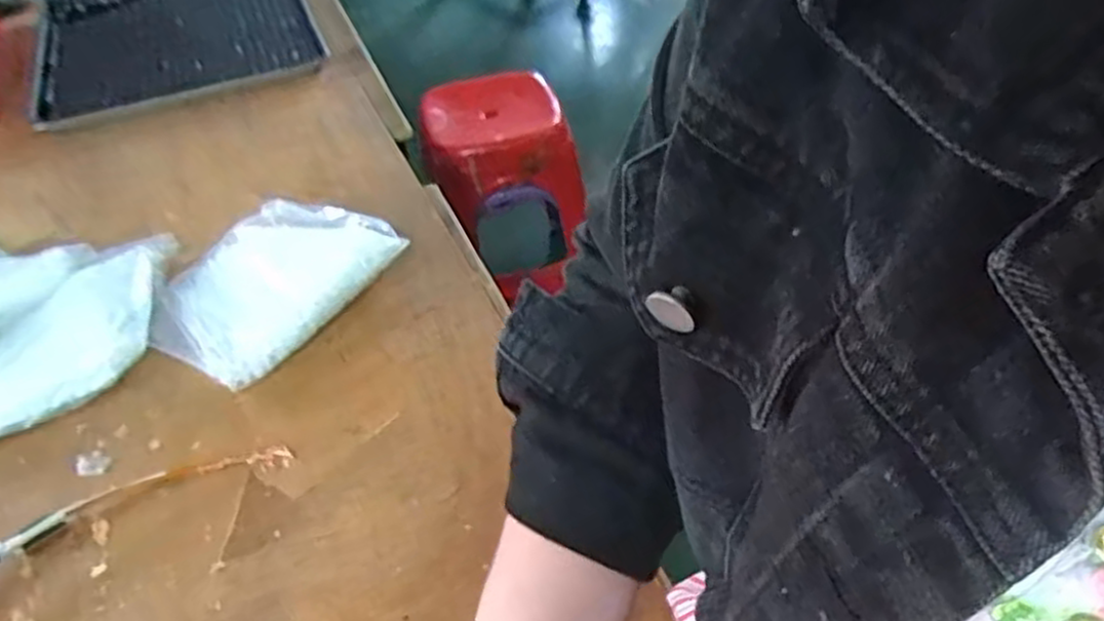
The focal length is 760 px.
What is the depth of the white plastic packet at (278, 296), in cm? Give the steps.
Opposite edges: (182, 361), (356, 212)
Real span ≈ 23.9 cm
Span in the image = √((356 − 182)² + (361 − 212)²) = 229 px
Distance = focal length × real span / span in the image = 760 × 23.9 / 229 = 79.3 cm
